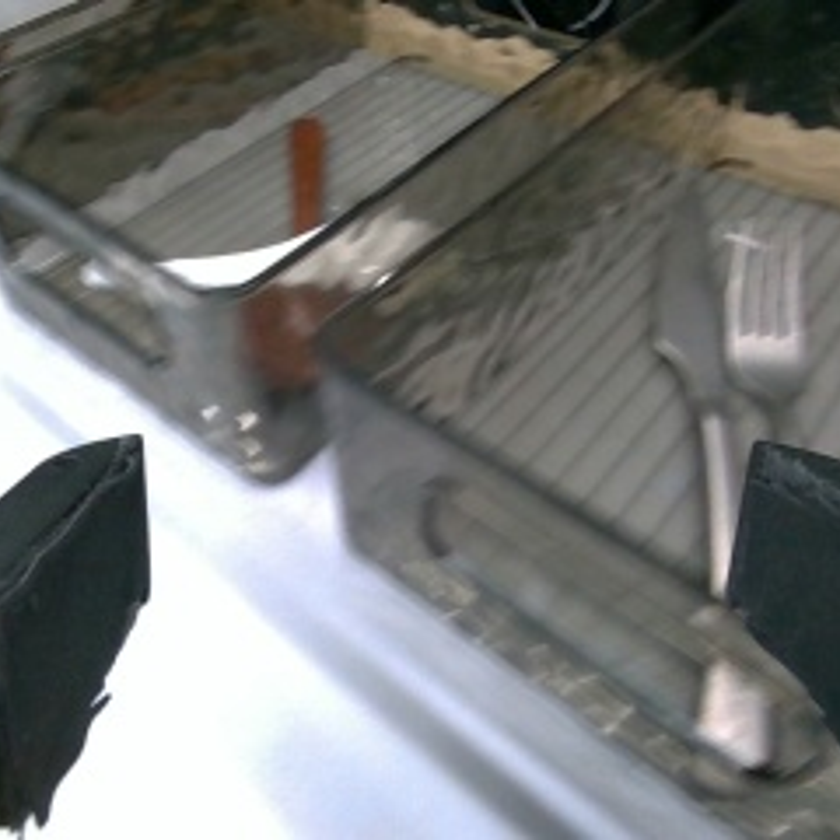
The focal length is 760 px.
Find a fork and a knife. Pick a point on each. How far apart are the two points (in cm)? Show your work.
Fork: at (768, 358), depth ≈ 25.1 cm
Knife: at (736, 712), depth ≈ 13.4 cm
Difference in the image plane ≈ 9.9 cm
Depth difference = 25.1 − 13.4 = 11.7 cm
Straight-line distance = √(difference in the image plane² + depth difference²) = √(9.9² + 11.7²) = 15.3 cm
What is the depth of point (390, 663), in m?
0.194
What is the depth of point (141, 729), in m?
0.187
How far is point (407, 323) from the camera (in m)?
0.188
